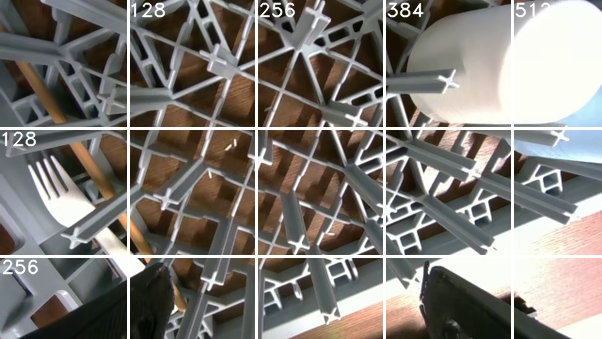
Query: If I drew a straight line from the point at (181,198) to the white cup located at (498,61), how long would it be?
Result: 6.8 inches
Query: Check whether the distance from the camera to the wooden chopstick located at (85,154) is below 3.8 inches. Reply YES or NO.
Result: NO
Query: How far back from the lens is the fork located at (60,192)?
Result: 7.7 inches
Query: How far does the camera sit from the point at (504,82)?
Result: 5.7 inches
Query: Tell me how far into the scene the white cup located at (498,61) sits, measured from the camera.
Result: 5.6 inches
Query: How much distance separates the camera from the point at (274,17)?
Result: 8.2 inches
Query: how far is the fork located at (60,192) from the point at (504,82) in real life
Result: 10.4 inches
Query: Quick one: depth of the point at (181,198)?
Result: 6.4 inches
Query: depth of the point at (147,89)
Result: 7.1 inches
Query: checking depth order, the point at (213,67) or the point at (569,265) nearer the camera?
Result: The point at (213,67)
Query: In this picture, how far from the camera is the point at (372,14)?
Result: 8.1 inches
